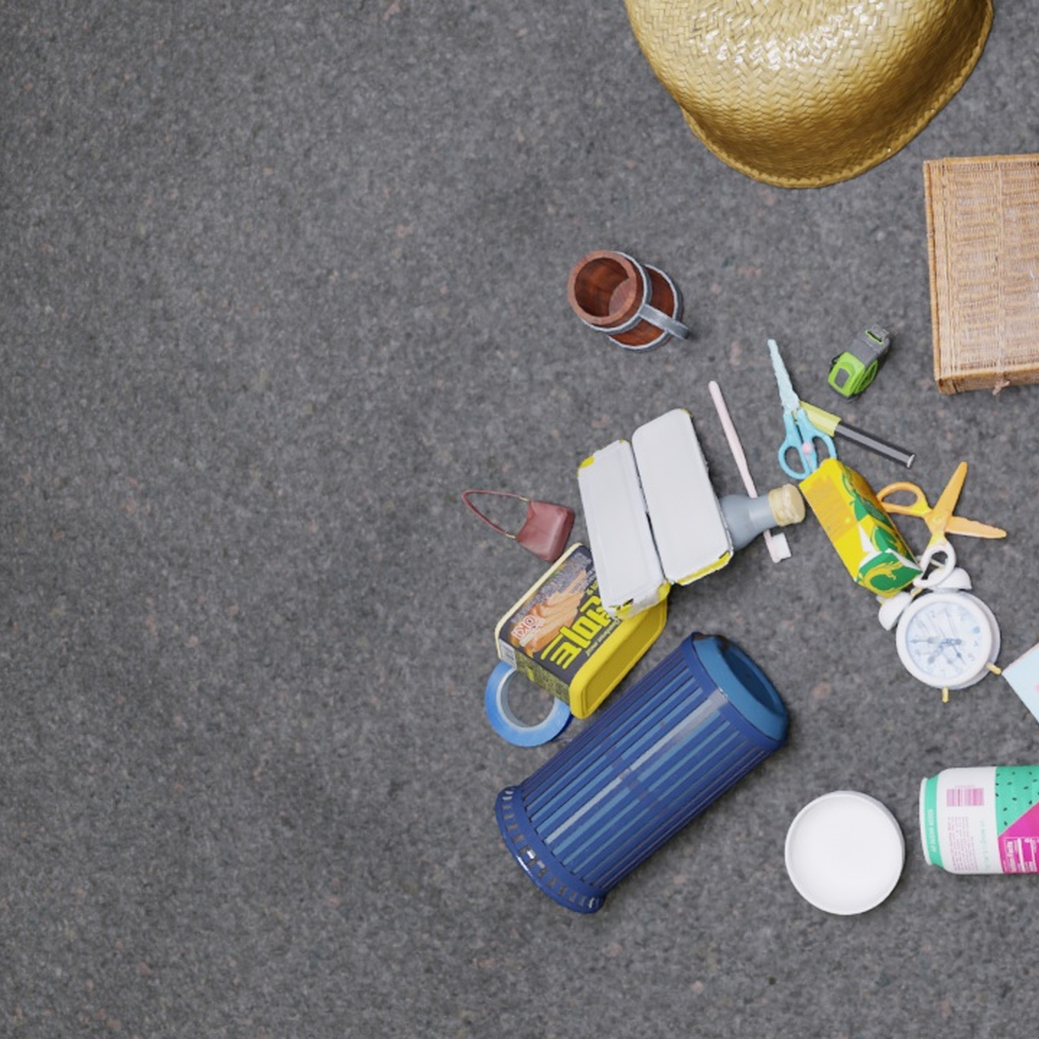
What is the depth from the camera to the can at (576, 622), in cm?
121.7
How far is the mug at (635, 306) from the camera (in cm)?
121.3
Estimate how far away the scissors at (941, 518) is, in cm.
116.2
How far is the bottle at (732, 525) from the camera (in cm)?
119.7
